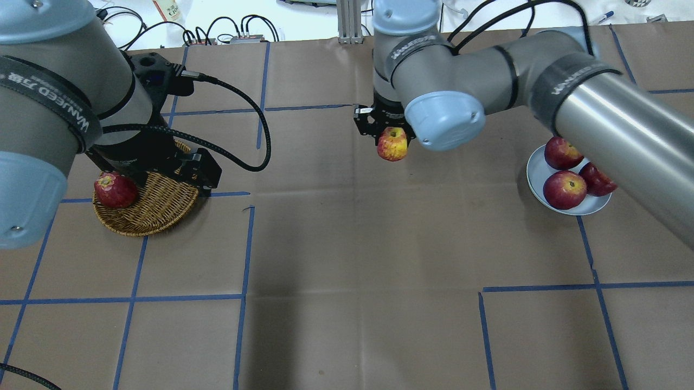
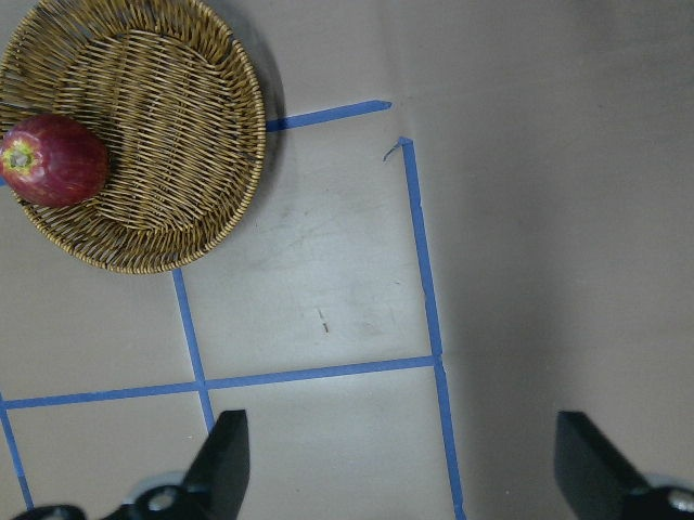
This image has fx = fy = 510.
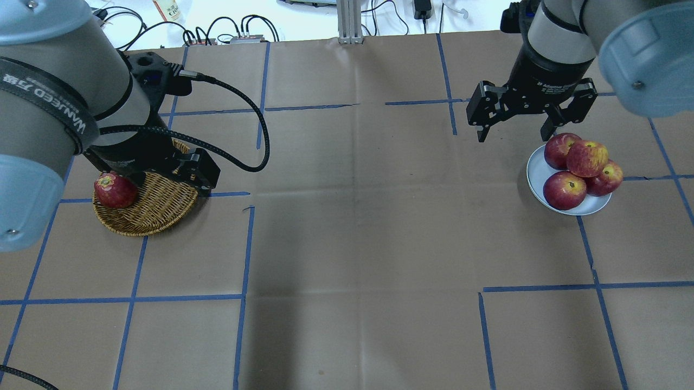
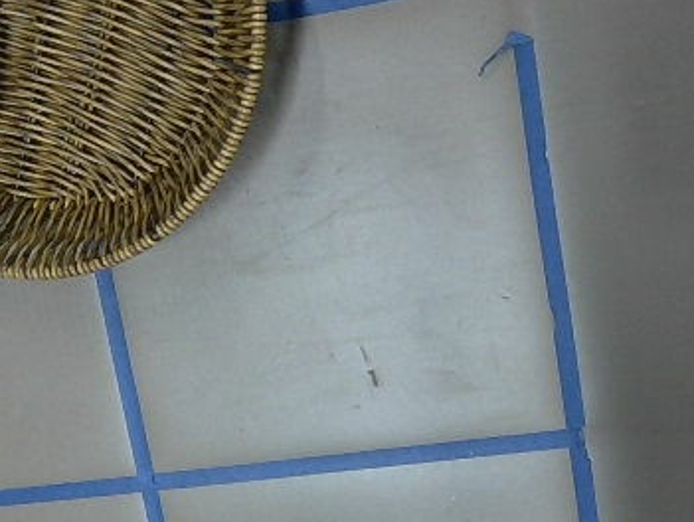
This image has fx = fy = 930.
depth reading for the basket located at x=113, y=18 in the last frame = 47.3 centimetres
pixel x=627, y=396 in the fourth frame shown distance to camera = 45.8 centimetres
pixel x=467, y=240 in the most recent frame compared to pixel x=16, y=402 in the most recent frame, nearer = pixel x=467, y=240 in the most recent frame
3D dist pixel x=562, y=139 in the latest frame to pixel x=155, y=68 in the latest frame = 20.6 centimetres
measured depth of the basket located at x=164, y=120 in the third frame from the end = 45.9 centimetres
